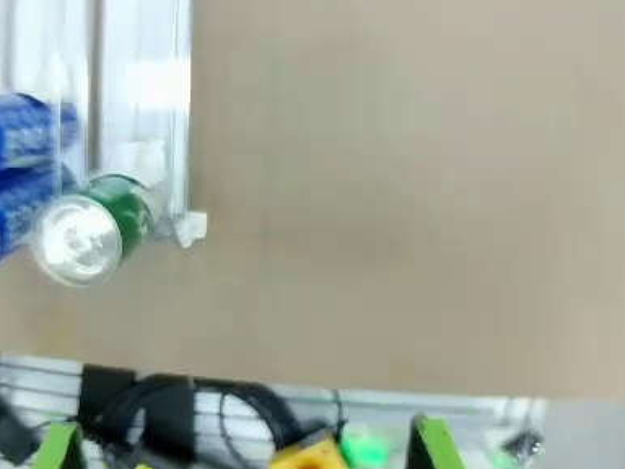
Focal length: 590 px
### Report the point-to-point distance between the spot at <179, 337> and the spot at <437, 175>. (Unit: cm)
24.2 centimeters.

### In this picture, how far from the camera is the spot at <83, 245> (cm)?
30.2 centimeters.

### The spot at <437, 175> closer than 20 centimeters to the lens? Answer yes or no.
No.

### How distant is the spot at <83, 245> from the spot at <52, 298> (cm)?
19.3 centimeters.

